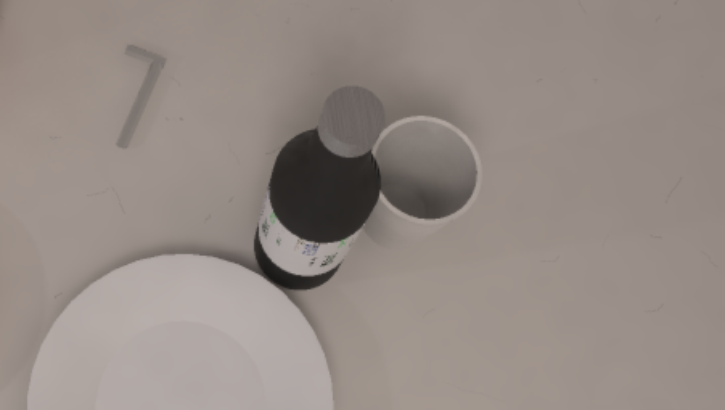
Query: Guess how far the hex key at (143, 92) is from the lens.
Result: 73.9 centimetres.
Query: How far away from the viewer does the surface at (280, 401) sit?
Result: 69.2 centimetres.
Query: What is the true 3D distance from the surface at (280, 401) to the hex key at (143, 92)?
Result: 22.6 centimetres.
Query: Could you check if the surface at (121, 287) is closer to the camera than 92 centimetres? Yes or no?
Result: Yes.
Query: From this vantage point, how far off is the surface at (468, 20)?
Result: 80.5 centimetres.
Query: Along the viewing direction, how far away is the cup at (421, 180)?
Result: 73.7 centimetres.
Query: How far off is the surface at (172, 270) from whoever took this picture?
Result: 69.7 centimetres.
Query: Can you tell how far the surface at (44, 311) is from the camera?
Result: 69.1 centimetres.
